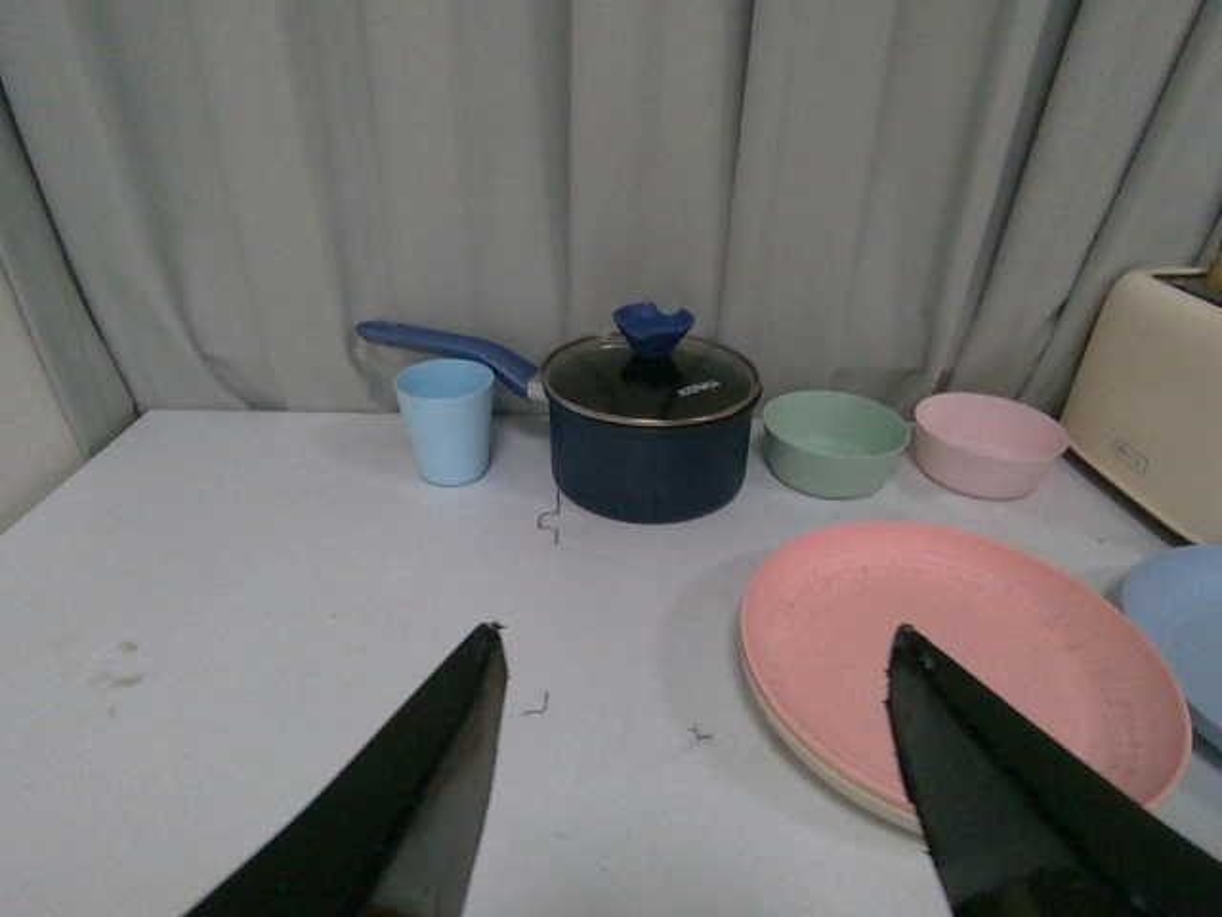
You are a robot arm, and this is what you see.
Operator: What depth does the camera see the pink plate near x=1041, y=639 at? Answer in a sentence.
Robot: In camera coordinates, the pink plate near x=1041, y=639 has a depth of 0.454 m.
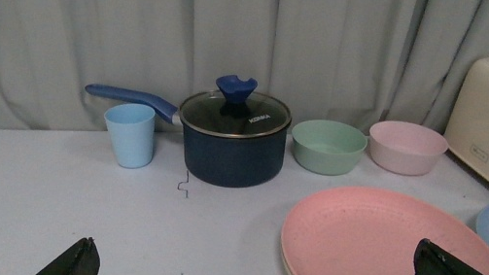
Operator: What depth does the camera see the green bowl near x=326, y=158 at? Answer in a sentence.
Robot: In camera coordinates, the green bowl near x=326, y=158 has a depth of 0.587 m.
